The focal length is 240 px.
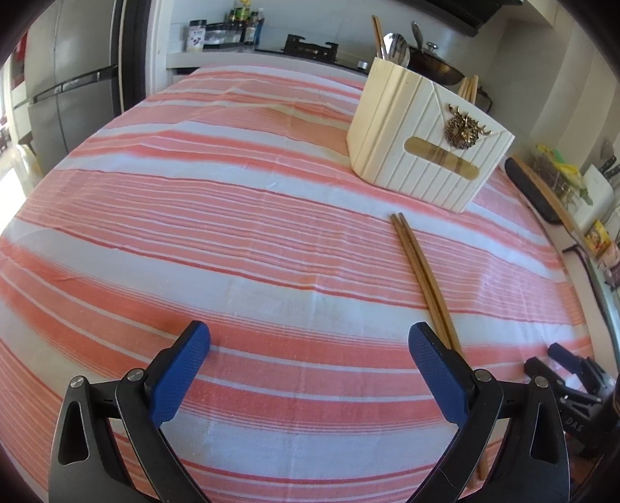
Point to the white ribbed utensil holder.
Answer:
(423,142)

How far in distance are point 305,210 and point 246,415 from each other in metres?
0.146

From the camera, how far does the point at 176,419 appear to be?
0.259 feet

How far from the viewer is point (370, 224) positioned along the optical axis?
0.195 meters

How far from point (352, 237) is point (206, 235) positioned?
0.104m

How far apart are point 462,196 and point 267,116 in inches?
10.55

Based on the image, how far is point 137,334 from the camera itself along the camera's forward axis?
0.323 feet

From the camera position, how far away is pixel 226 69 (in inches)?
17.98

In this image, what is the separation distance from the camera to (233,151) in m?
0.217

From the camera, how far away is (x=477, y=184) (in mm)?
217

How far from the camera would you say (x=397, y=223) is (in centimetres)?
20.1

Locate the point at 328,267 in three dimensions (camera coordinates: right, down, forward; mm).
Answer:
(12, 10, 156)

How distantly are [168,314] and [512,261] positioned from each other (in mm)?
360

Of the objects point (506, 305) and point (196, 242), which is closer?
point (196, 242)

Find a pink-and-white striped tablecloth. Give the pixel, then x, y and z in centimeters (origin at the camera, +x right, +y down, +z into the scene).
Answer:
(232, 231), at (-5.2, -1.4, 15.7)

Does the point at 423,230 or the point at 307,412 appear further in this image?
the point at 423,230

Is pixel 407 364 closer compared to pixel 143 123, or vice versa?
pixel 407 364

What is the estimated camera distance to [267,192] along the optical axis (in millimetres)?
189

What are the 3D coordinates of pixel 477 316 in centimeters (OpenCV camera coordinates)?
(13.9, 5.3, 15.9)
